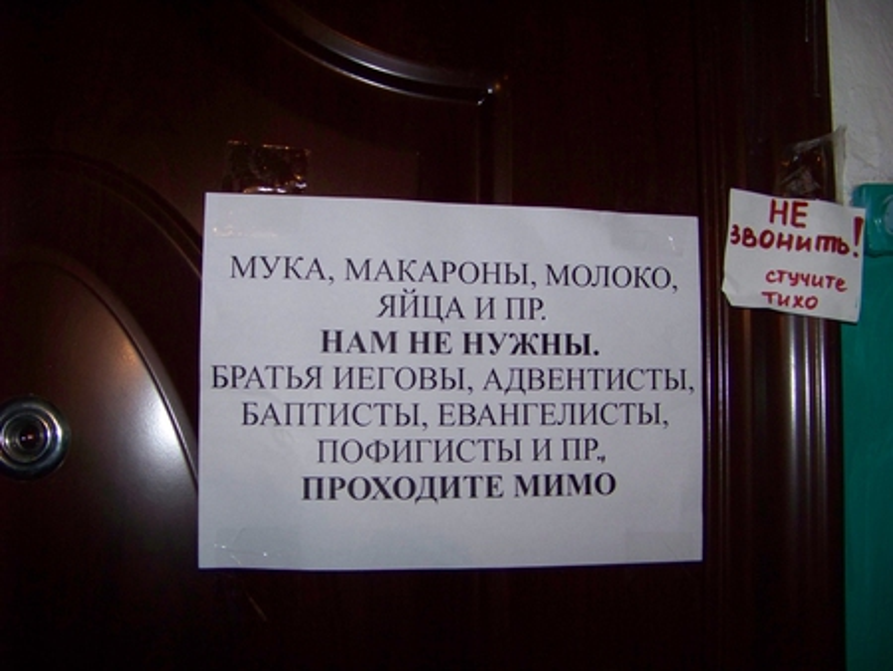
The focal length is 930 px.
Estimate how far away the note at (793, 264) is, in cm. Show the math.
Edge pixels: (725, 246), (863, 265)
Physical span ≈ 8.7 cm
Span in pixels = √((863 - 725)² + (265 - 246)²) = 139 px
Depth = focal length × physical span / span in pixels = 930 × 8.7 / 139 = 58.2 cm
